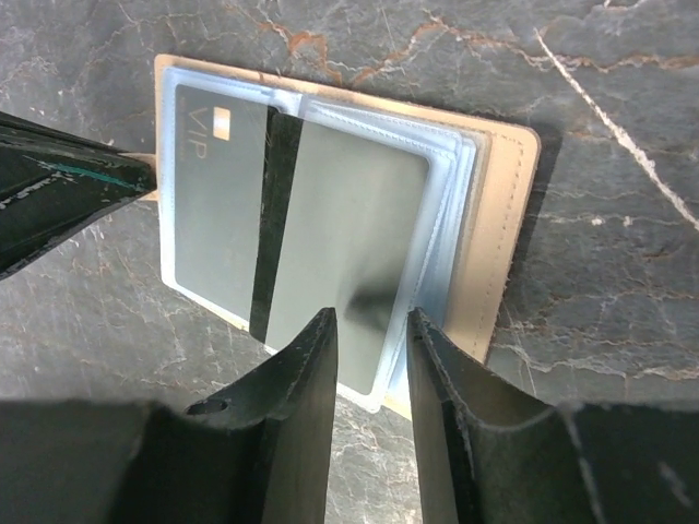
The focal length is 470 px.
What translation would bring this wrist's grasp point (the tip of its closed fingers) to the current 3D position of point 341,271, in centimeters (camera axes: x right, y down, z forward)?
(-1.0, -1.4, 1.3)

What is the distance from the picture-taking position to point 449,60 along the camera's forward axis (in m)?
0.131

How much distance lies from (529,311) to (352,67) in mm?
93

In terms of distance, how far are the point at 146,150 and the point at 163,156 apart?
0.109ft

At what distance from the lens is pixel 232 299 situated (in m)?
0.199

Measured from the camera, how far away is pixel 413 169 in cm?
13.8

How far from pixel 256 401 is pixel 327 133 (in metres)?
0.097

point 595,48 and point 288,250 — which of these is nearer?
point 595,48

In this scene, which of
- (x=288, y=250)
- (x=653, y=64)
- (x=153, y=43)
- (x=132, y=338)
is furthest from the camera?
(x=132, y=338)

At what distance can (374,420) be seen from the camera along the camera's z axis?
181 mm

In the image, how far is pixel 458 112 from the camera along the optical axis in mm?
133

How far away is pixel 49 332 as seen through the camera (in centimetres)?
34.4

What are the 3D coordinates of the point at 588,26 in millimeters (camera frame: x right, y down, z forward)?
(57, -57, 110)

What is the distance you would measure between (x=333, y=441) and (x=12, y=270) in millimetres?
145

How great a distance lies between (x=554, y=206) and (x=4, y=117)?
206 mm

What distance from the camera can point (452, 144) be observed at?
5.12 inches

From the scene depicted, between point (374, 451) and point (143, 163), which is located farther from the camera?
point (143, 163)

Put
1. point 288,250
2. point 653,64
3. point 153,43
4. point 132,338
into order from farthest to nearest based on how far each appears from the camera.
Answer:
1. point 132,338
2. point 153,43
3. point 288,250
4. point 653,64

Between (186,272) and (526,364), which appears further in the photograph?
(186,272)

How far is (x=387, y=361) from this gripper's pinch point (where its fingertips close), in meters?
0.022

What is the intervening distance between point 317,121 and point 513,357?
0.096 meters

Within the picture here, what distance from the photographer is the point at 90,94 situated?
240 millimetres

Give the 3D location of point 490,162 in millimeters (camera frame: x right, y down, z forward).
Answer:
(39, -27, 128)

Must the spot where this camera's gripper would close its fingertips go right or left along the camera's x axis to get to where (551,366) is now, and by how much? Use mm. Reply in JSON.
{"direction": "right", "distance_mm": 52}

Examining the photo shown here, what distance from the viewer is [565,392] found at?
134mm

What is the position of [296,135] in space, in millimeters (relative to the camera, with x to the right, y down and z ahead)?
(-17, -42, 158)

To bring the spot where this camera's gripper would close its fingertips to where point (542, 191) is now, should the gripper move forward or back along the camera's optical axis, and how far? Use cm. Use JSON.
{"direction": "back", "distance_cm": 2.5}
